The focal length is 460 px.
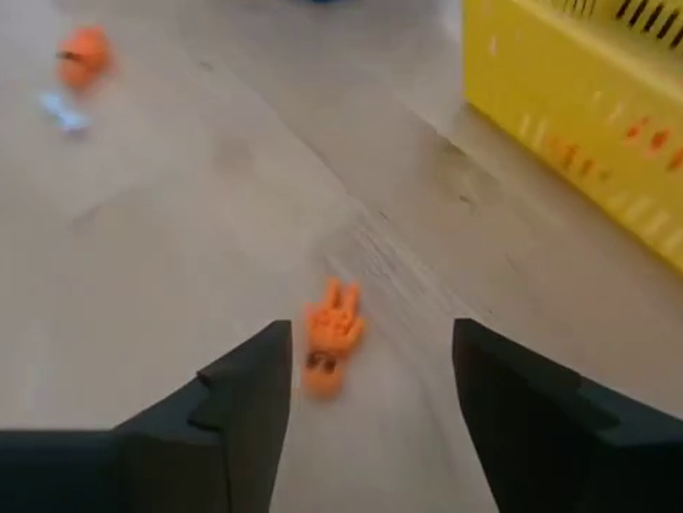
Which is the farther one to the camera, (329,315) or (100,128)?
(100,128)

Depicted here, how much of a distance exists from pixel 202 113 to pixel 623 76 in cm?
15.7

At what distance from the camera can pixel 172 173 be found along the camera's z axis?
0.600 ft

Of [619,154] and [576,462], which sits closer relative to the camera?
[576,462]

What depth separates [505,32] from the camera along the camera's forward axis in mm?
154

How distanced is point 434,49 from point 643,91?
0.12 m

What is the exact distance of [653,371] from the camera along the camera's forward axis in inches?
5.57

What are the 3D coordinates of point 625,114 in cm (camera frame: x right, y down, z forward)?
(8.1, -4.1, 13.4)

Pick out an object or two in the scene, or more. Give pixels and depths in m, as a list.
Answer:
- orange trinket [330,332]: 0.137 m

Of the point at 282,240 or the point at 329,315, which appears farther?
the point at 282,240

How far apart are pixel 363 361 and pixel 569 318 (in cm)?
6.8

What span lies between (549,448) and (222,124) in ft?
0.57

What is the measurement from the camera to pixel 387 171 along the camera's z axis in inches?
7.16

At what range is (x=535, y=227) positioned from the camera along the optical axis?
0.17m

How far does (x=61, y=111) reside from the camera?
0.20 metres

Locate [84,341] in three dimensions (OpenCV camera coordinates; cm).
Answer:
(-8.4, 2.8, 14.6)

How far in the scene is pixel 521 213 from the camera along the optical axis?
0.17 metres

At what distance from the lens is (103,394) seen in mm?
137
